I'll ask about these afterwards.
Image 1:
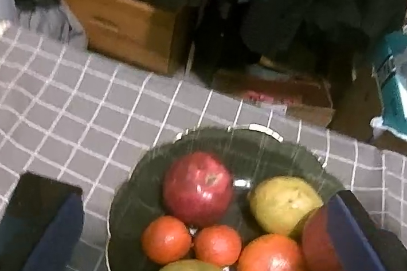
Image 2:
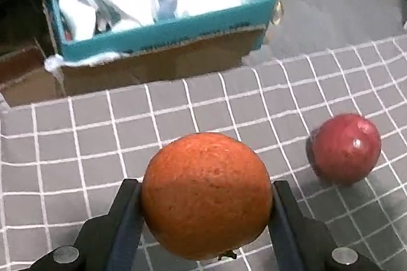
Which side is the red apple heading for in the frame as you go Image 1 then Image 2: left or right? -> right
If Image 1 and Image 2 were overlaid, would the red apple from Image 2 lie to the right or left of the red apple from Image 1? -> right
